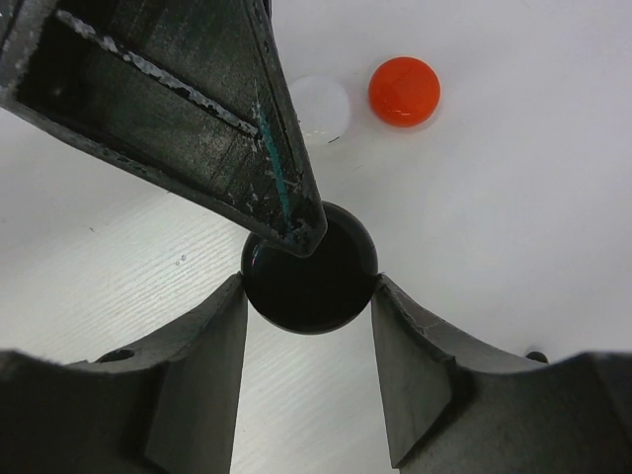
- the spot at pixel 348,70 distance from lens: 28.3cm.
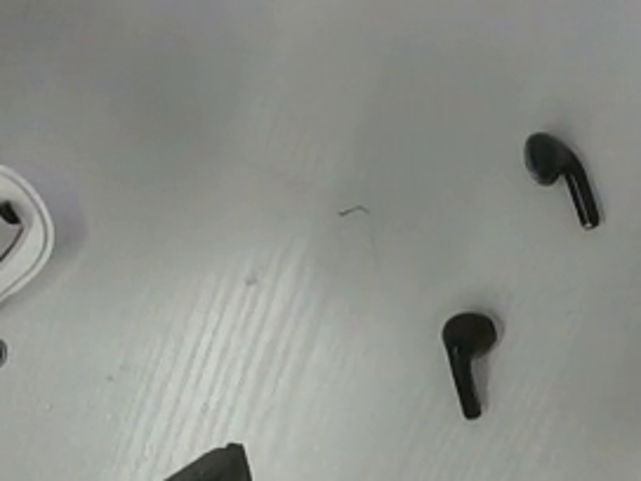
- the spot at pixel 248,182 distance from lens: 29.8cm.
